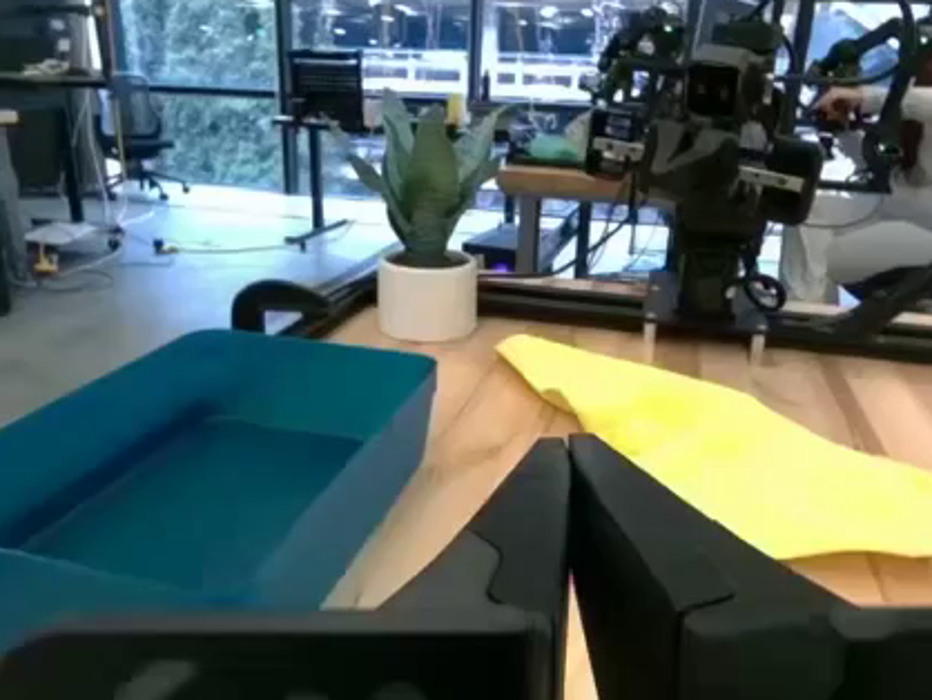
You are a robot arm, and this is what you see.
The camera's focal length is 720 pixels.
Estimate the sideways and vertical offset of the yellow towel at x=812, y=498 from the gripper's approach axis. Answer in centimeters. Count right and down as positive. [+17.7, +17.7]
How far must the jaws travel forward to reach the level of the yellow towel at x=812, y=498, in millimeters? 272
